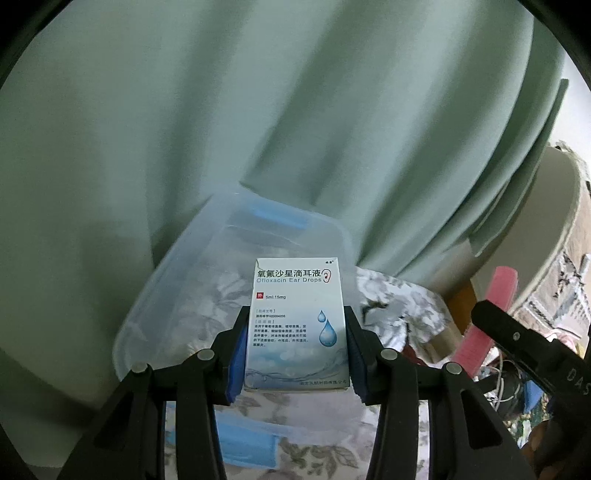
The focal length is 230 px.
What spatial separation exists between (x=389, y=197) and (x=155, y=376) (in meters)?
0.461

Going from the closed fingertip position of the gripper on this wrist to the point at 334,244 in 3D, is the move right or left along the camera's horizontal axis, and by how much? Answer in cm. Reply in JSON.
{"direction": "right", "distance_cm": 6.1}

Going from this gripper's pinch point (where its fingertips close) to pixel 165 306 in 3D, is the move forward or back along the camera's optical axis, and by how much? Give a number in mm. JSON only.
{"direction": "forward", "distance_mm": 77}

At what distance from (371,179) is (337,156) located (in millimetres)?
80

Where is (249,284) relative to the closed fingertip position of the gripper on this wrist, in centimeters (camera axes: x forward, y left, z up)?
(29.0, 8.3, -2.3)

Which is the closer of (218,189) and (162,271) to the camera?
(162,271)

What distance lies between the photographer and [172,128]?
0.873 ft

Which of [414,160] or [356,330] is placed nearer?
[356,330]

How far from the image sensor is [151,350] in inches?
6.88

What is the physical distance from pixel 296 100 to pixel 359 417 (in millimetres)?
513

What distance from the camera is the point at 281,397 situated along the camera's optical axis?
28.2 cm

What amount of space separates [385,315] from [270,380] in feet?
1.075

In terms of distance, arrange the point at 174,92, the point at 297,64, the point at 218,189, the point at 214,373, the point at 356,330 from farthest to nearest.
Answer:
the point at 218,189 > the point at 297,64 > the point at 174,92 > the point at 356,330 > the point at 214,373

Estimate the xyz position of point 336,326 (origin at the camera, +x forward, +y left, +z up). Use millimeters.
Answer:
(101, -20, -34)

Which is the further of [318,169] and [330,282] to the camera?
[318,169]

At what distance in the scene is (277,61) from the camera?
23.4 centimetres

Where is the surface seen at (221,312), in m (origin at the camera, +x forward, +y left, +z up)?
(0.359, 0.121, -0.098)

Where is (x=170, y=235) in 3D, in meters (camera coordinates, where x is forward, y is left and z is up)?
(0.396, 0.241, 0.036)

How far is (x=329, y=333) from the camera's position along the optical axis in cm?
10.0

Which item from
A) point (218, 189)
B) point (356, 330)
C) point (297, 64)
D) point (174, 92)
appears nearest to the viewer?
point (356, 330)

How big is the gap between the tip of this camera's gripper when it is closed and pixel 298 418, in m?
0.241

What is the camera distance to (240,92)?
9.64 inches

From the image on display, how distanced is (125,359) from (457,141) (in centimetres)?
51.3

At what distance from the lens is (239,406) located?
0.255 metres

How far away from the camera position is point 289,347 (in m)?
0.096

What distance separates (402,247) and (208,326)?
16.39 inches

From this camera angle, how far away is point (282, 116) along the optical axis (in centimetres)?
32.8
